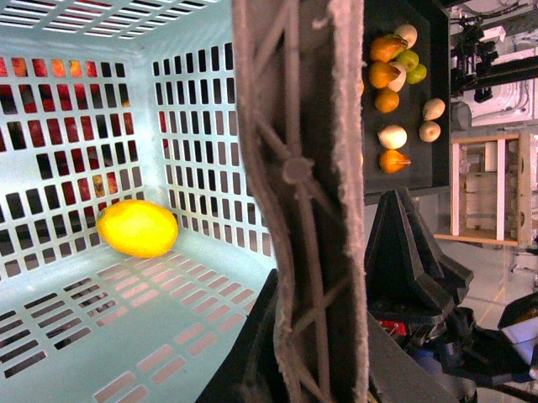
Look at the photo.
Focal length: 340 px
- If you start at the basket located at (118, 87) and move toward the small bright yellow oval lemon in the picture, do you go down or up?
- down
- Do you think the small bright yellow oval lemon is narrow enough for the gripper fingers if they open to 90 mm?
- yes
